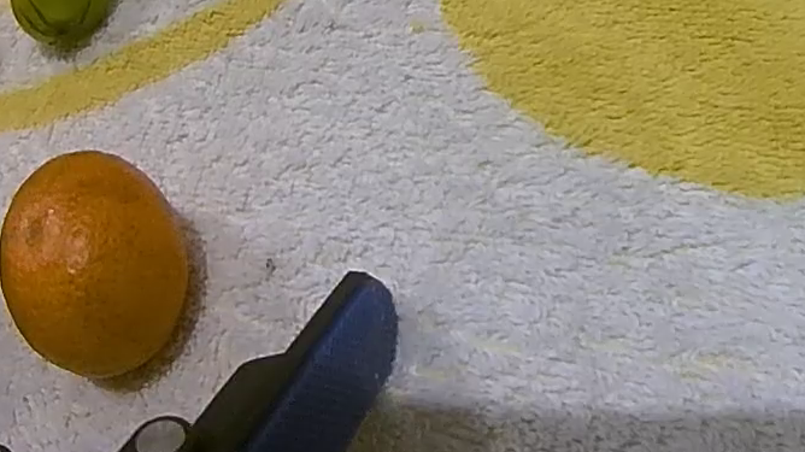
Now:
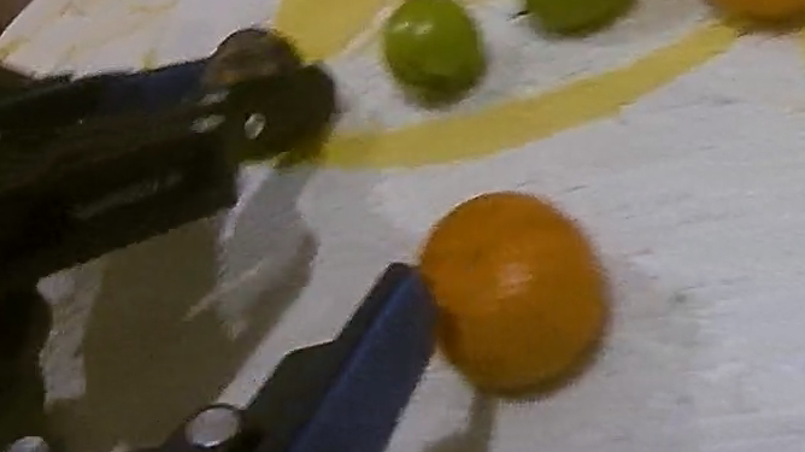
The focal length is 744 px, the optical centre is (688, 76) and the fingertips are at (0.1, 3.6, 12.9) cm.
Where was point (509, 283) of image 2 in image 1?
[73, 260]
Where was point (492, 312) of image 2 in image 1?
[59, 296]
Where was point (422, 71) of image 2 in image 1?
[44, 16]
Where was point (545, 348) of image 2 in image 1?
[122, 334]
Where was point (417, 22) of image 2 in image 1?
out of view
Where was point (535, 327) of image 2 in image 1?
[103, 309]
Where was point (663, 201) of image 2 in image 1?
[264, 149]
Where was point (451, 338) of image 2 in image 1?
[29, 328]
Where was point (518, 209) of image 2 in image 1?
[83, 170]
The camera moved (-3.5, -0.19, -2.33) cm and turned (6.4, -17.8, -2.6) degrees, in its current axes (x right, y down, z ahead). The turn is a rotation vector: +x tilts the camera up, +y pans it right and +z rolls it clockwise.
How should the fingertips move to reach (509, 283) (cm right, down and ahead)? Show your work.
In image 1: (73, 260)
Lens distortion: too large to triangulate
Depth ~ 13.1 cm
Right of the camera ~ -3.3 cm
Down from the camera ~ 3.8 cm
From the fingertips = (right, down, depth) - fingertips = (-3.3, 3.8, 13.1) - (0.1, 3.6, 12.9) = (-3.4, 0.2, 0.2) cm
Is that point where the fingertips would close? maybe
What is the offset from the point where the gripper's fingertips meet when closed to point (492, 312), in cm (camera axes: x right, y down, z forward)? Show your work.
In image 1: (59, 296)
Lens distortion: too large to triangulate
Depth ~ 12.9 cm
Right of the camera ~ -3.6 cm
Down from the camera ~ 4.4 cm
From the fingertips = (right, down, depth) - fingertips = (-3.6, 4.4, 12.9) - (0.1, 3.6, 12.9) = (-3.7, 0.8, 0.0) cm
Is that point where the fingertips would close? maybe
